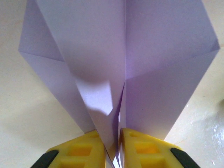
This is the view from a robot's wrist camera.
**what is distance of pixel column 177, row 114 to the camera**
0.113 m.

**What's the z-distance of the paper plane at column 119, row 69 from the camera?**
0.089 m.

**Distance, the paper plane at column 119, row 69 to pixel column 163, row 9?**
0.047 m.

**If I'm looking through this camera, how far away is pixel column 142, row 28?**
0.086 m.

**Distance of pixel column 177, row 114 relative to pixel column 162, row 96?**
0.023 m.

